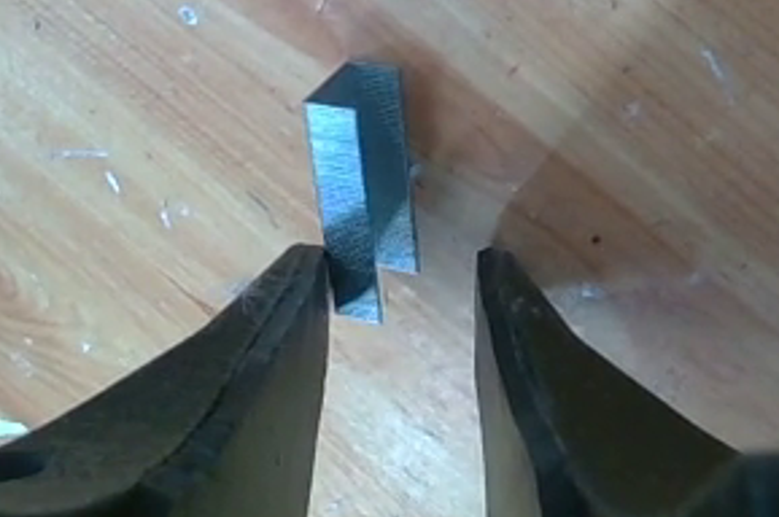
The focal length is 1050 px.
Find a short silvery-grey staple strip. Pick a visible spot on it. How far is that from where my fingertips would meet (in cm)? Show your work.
Where the fingertips would meet: pixel (399, 273), depth ≈ 14.9 cm
Short silvery-grey staple strip: pixel (359, 154), depth ≈ 14.0 cm
Forward = object depth - fingertip depth = 14.0 - 14.9 = -0.9 cm
Right of the fingertips ≈ -0.5 cm
Down from the fingertips ≈ -1.7 cm
Distance = √(forward² + right² + down²) = √((-0.9)² + (-0.5)² + (-1.7)²) = 2.0 cm
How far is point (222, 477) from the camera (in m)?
0.078
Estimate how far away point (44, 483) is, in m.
0.069
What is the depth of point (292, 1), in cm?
14.2
